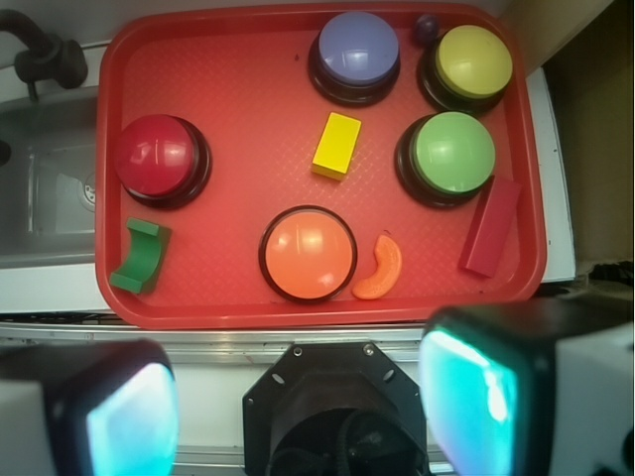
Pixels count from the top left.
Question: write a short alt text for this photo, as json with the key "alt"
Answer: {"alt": "top-down view of colourful push buttons and toy blocks on a tray beside a sink"}

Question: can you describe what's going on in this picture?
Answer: a tray holding five round push buttons in different colours, a few toy blocks and some other small items is seen from above, next to a sink. parts of a gripper with glowing blue-green pads show at the bottom of the view.

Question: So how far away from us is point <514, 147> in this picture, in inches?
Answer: 12.1

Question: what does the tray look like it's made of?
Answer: textured plastic

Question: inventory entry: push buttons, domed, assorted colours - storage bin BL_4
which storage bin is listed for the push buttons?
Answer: the push buttons are listed in storage bin BL_4.

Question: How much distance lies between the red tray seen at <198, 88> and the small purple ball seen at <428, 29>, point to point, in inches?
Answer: 8.9

